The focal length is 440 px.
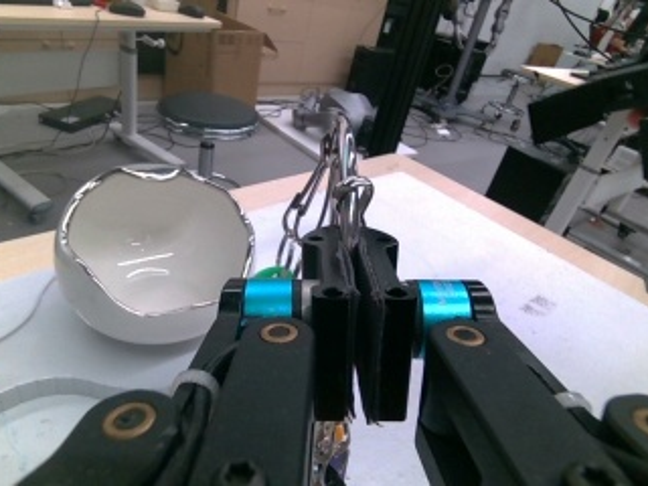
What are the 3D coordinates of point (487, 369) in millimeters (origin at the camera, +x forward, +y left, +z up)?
(64, -23, -18)

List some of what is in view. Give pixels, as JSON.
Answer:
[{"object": "metal rings", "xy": [335, 193]}]

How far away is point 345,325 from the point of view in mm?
82

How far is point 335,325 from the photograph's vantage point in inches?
3.22

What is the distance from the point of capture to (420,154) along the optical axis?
9.211 ft

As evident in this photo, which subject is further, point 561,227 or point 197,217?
point 561,227

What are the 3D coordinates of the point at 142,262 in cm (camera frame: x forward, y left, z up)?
(34.9, 14.7, -1.6)

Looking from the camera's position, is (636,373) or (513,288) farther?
(513,288)

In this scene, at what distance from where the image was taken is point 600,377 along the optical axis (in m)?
0.416

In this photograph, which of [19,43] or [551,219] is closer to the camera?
[19,43]

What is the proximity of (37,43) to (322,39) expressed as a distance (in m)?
2.016

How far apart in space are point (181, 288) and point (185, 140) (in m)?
1.997

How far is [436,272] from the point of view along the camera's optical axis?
501mm

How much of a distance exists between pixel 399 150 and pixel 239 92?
3.421ft

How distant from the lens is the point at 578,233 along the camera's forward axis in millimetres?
2390

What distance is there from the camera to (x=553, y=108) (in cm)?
23.5

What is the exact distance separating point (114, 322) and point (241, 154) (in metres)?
2.022

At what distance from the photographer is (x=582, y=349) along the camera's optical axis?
446 mm
